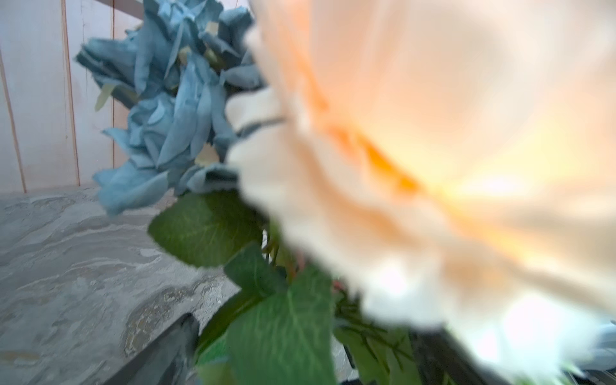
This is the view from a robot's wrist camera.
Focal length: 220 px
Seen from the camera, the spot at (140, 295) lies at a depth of 35 centimetres.
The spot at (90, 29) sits 39 centimetres from the camera.
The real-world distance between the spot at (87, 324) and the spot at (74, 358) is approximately 4 centimetres.
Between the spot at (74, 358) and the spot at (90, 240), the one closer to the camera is the spot at (74, 358).
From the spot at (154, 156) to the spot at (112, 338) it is 34 centimetres.
